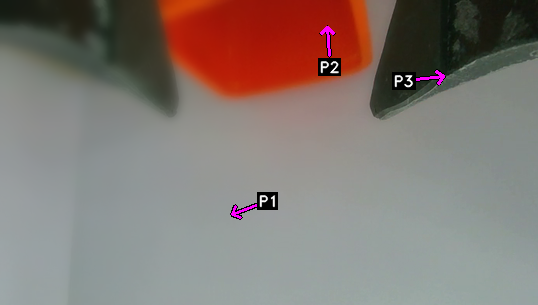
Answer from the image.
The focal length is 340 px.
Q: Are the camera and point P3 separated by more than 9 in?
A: No.
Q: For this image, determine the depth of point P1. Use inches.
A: About 27.6 in.
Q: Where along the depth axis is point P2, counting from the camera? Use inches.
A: About 25.2 in.
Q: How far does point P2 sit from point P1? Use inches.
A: About 16.4 in.
